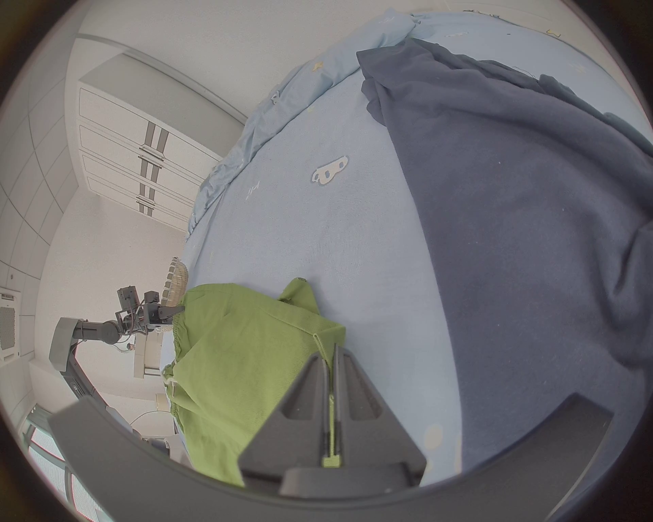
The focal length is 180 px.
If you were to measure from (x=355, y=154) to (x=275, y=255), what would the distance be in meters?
0.141

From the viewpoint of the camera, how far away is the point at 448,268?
0.083 m

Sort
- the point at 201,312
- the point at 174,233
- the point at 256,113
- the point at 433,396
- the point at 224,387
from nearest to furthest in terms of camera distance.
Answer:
the point at 433,396 → the point at 224,387 → the point at 201,312 → the point at 256,113 → the point at 174,233

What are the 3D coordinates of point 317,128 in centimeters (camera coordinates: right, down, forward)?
(-1.5, -22.5, 25.6)

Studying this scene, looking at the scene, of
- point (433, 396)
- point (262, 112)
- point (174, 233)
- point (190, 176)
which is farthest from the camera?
point (174, 233)

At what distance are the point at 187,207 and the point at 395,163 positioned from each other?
7.000ft

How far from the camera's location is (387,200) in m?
0.126

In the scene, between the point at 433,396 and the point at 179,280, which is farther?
the point at 179,280

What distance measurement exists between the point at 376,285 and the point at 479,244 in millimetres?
65

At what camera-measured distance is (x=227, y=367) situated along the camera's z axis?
5.10 inches

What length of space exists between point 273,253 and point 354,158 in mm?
138

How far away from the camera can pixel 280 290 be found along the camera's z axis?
0.562 ft

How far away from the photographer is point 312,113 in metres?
0.308

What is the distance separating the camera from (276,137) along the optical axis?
412 mm

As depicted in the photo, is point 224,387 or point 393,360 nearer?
point 393,360

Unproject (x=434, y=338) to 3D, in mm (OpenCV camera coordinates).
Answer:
(56, 40, 78)

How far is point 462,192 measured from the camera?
0.280 ft

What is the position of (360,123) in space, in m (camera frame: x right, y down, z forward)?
(0.043, -0.171, 0.183)

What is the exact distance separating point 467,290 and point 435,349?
1.35 inches

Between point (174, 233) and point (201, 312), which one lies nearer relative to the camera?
point (201, 312)

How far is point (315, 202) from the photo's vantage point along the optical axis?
0.183 metres

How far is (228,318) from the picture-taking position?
0.615 ft
